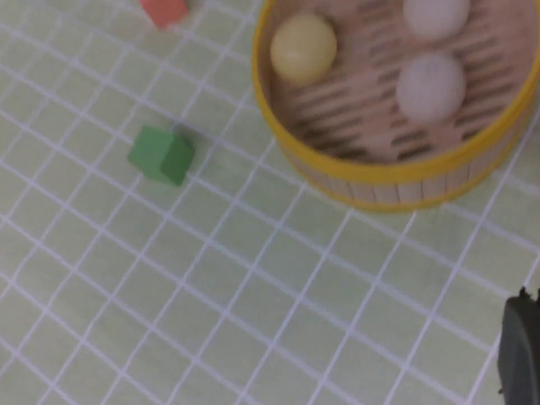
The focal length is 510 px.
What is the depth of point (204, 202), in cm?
46.7
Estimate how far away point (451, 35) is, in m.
0.414
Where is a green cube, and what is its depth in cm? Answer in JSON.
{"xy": [161, 152], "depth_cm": 44.5}
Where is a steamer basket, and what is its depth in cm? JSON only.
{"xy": [388, 165], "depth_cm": 39.2}
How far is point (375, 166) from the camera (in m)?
0.365
